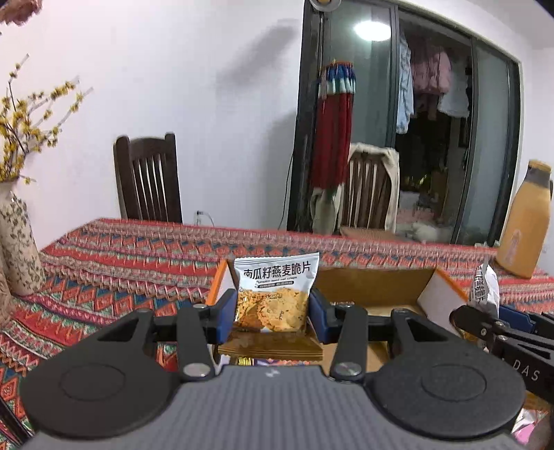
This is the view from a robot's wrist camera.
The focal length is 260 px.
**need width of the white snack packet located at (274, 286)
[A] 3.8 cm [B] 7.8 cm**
A

